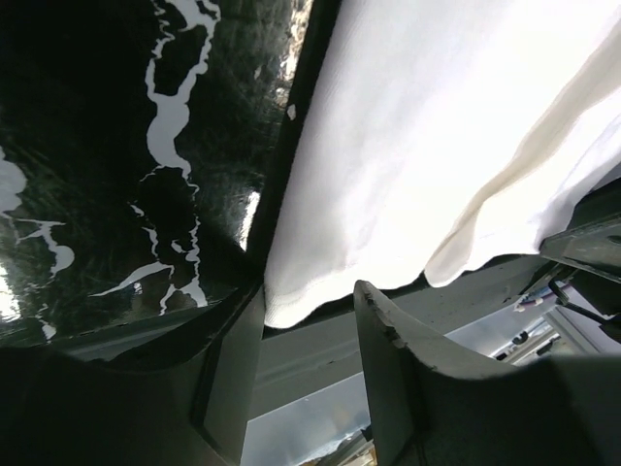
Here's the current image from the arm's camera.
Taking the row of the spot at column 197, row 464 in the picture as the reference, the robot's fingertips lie above it.
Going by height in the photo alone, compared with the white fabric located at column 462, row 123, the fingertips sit lower.
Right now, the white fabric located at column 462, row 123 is 8.2 cm from the gripper tips.
